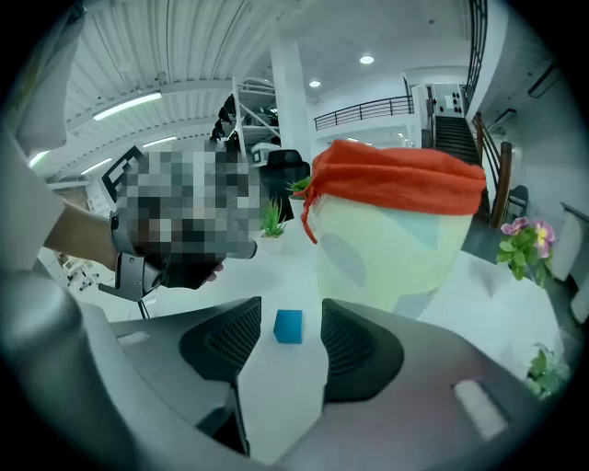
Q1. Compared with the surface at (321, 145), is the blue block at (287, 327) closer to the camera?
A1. Yes

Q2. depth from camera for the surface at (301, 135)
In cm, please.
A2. 127.9

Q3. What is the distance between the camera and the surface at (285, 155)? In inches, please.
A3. 49.1

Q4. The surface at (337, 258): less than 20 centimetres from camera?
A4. Yes

